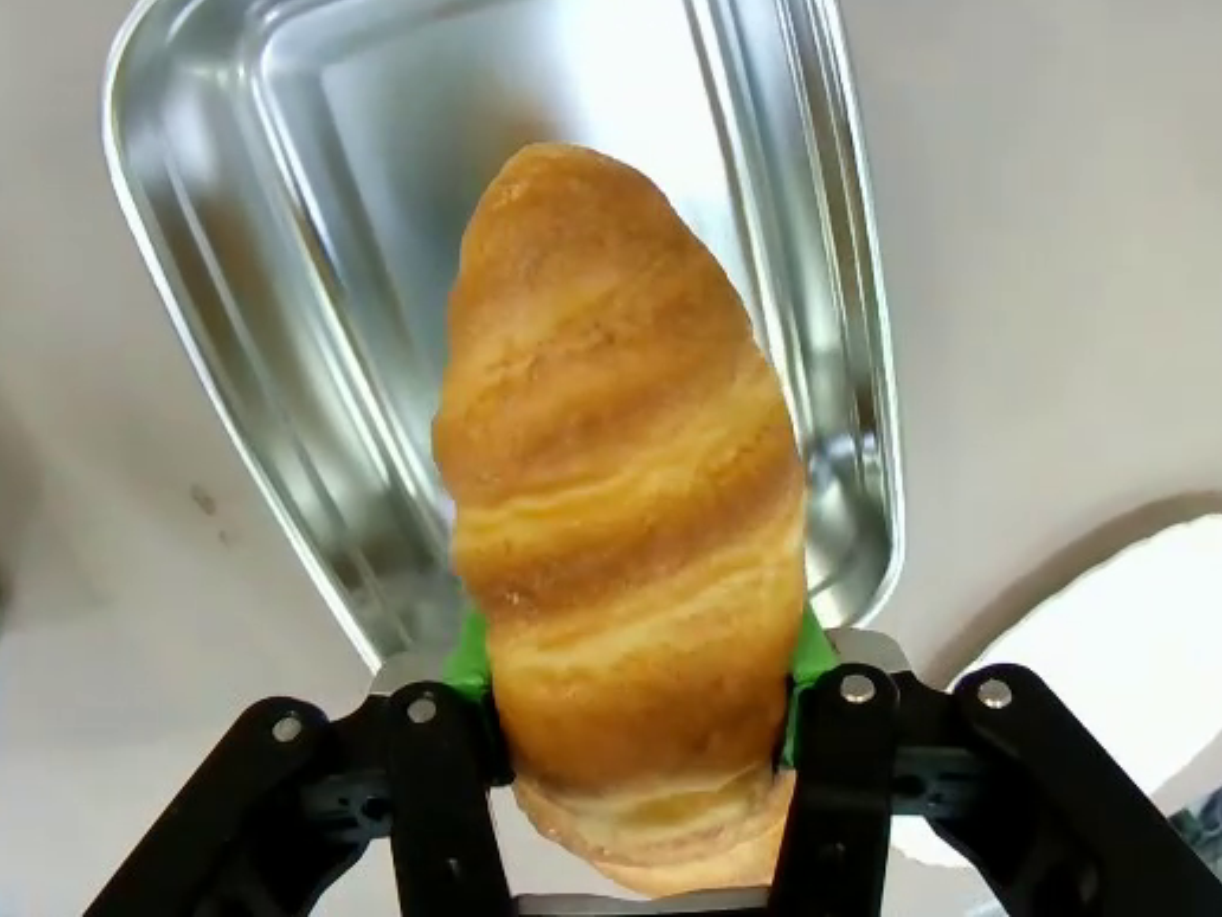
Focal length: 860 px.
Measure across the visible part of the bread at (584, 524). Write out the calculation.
True span ~ 4.8 cm
Endpoints: (453, 547), (803, 487)
Apparent span = sqrt((803 - 453)**2 + (547 - 487)**2) = 355 px
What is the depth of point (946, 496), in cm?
25.1
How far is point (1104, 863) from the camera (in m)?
0.067
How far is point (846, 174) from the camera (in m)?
0.150
